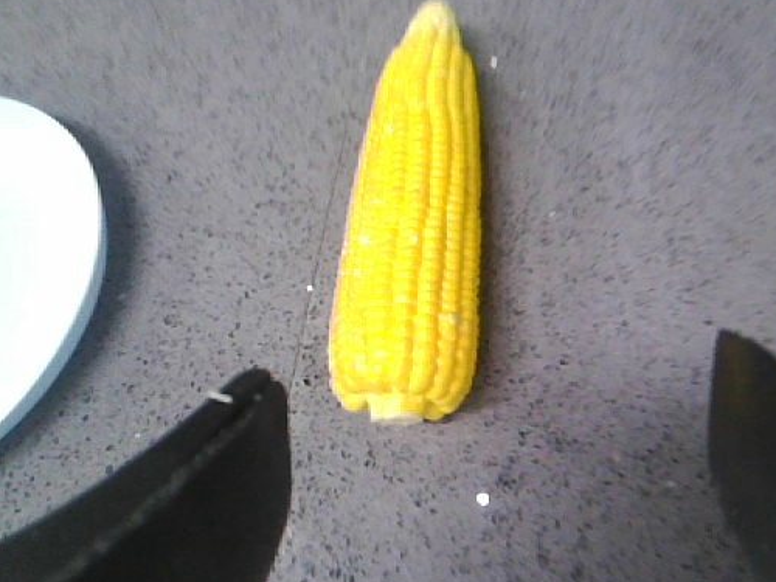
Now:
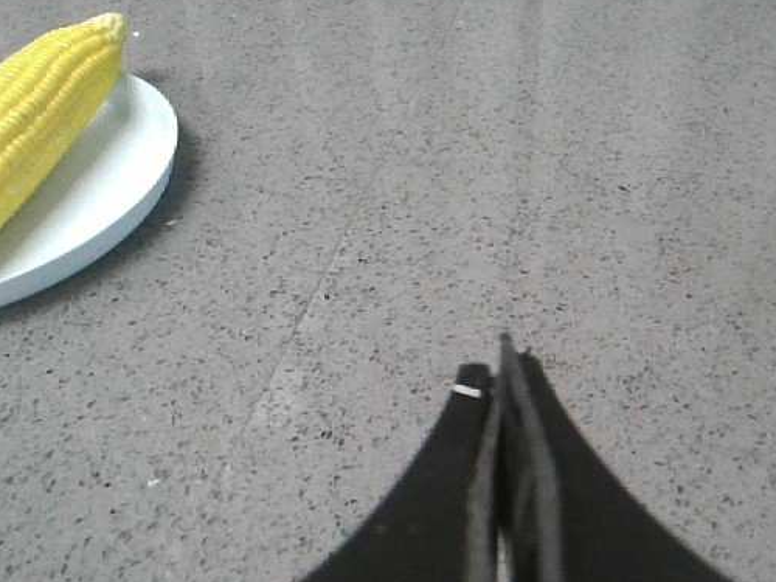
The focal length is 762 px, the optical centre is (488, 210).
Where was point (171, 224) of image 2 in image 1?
[121, 299]
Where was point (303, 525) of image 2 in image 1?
out of view
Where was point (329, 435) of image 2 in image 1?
[336, 570]
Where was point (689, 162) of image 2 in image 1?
[699, 107]
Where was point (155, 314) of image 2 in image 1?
[131, 432]
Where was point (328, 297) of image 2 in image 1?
[308, 382]
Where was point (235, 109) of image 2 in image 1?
[158, 108]
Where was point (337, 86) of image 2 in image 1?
[269, 49]
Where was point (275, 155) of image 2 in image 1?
[216, 176]
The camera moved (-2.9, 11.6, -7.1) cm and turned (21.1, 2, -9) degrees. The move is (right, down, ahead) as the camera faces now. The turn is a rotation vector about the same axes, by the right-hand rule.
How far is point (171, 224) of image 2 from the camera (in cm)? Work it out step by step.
Match in image 1: (121, 299)
Lens distortion: small
With the camera's turn undone = (121, 299) rotated by (-21.1, -2, 9) degrees = (12, 542)
Shift in y = 542 - 224 = 318 px
Pixels from centre = 542 - 210 = 332 px
Depth = (focal length * move down - pixels from centre * move ahead) / shift = (762 * 11.6 - 332 * (-7.1)) / 318 = (8839.2 - (-2357.2)) / 318 = 11196.4 / 318 = 35.2 cm
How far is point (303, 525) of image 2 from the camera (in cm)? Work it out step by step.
Match in image 1: out of view, so can't triangulate
Depth by eye ~ 24.3 cm
